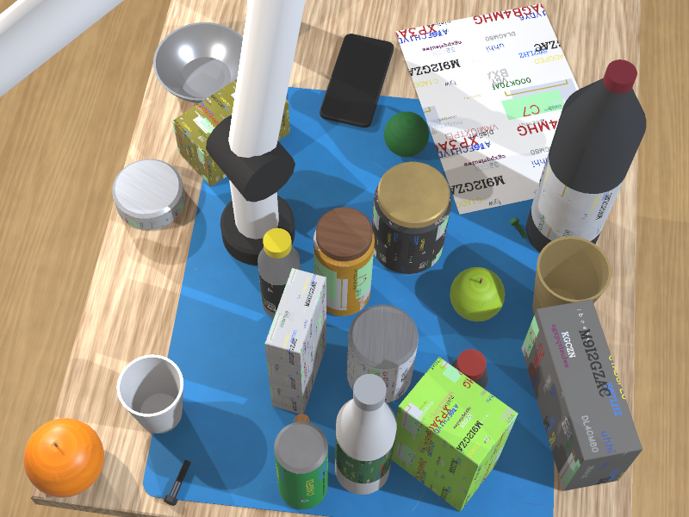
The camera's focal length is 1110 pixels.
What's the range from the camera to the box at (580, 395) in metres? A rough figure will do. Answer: 1.1m
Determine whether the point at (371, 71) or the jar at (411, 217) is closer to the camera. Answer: the jar at (411, 217)
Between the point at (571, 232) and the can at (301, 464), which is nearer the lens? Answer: the can at (301, 464)
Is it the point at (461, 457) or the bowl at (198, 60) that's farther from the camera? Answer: the bowl at (198, 60)
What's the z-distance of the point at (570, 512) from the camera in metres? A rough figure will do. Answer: 1.2m
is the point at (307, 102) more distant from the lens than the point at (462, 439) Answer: yes
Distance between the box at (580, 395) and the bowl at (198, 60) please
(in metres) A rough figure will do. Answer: 0.7m
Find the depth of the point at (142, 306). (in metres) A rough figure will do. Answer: 1.3m
